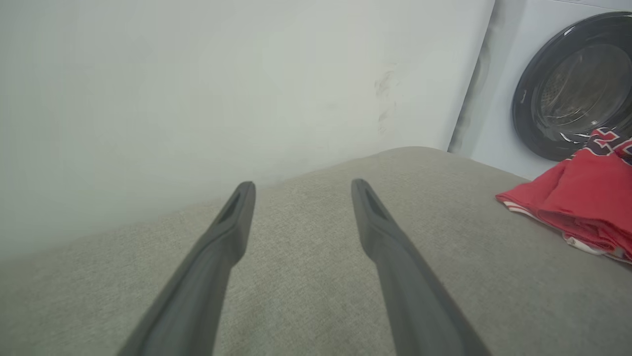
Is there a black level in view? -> no
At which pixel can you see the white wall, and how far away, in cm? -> [197, 74], 38.9 cm
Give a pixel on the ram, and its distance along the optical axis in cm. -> I don't see any ram in this image.
